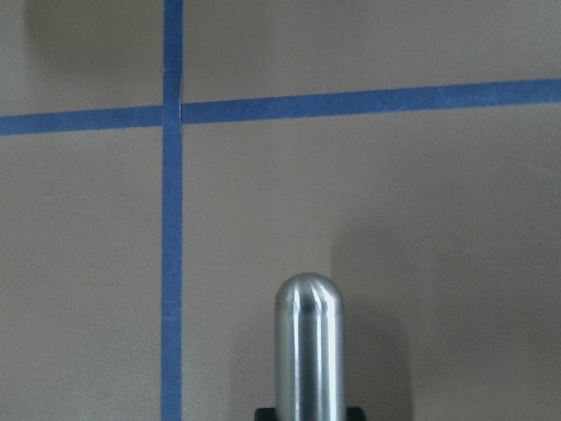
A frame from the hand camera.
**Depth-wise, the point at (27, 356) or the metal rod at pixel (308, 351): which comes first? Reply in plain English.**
The metal rod at pixel (308, 351) is closer.

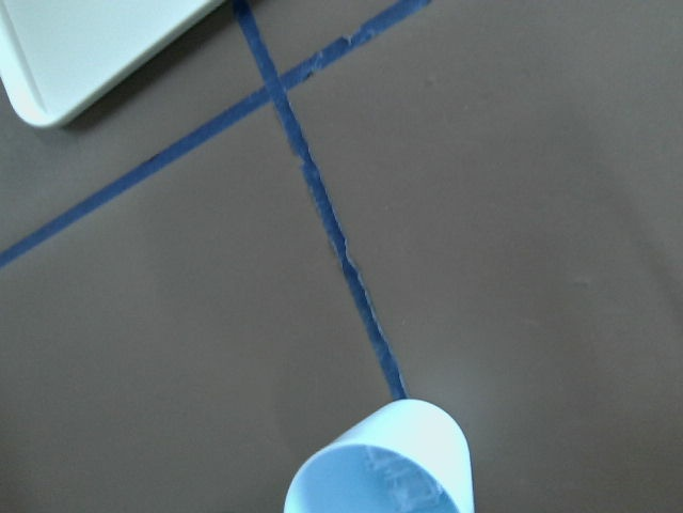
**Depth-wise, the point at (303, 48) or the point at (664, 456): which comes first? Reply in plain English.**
The point at (664, 456) is closer.

